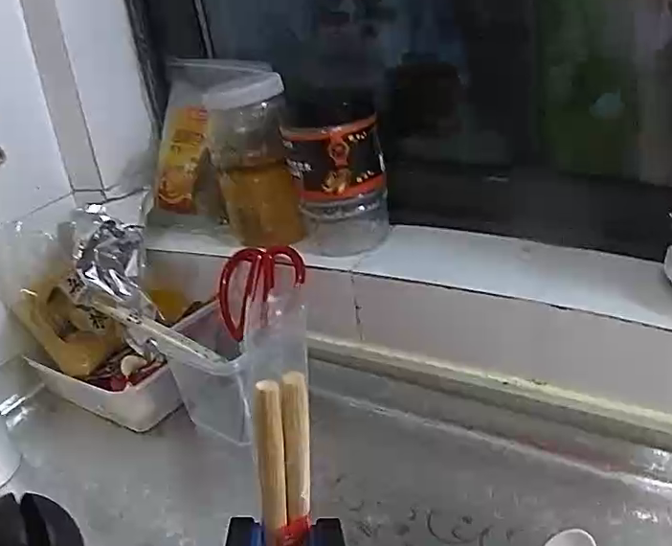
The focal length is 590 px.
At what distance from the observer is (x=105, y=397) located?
49.5cm

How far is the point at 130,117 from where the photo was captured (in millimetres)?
624

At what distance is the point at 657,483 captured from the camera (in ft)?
1.23

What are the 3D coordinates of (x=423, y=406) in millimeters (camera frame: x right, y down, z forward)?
(73, 108, 474)

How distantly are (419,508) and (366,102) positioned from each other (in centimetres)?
31.3

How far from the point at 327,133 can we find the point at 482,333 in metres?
0.19

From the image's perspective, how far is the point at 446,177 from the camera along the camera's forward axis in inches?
20.20

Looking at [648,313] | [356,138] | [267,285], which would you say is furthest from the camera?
[267,285]

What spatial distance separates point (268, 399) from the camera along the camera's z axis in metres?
0.11

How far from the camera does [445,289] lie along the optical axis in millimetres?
440

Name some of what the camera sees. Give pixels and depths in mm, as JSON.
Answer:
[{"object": "white tray", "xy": [110, 403], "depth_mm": 500}]

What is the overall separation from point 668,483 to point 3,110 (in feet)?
2.29

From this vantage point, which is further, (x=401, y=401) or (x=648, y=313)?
(x=401, y=401)

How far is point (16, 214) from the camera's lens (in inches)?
22.33

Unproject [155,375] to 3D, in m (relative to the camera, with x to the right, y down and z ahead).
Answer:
(-0.158, 0.087, 0.493)

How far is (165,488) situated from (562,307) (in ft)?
1.10

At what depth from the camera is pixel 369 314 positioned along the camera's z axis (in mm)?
486

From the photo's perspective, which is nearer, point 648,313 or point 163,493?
point 648,313
